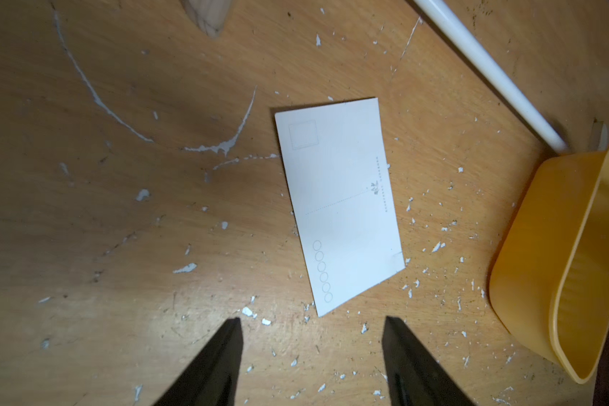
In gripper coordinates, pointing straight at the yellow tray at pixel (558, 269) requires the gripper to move down.
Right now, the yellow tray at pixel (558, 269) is 27.9 cm from the gripper tips.
